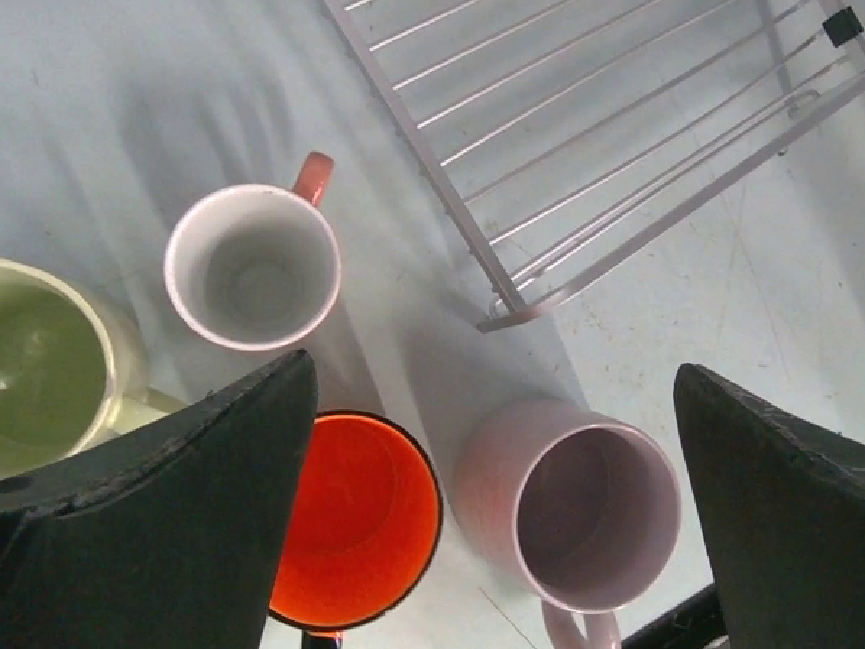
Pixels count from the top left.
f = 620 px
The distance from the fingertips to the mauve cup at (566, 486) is two hundred forty-four millimetres.
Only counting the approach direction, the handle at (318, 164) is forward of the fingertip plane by one hundred fifty millimetres.
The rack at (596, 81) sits three hundred twenty-one millimetres from the gripper's fingertips.
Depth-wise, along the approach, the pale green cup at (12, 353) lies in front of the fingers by eighty-eight millimetres.
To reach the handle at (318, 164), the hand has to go left.
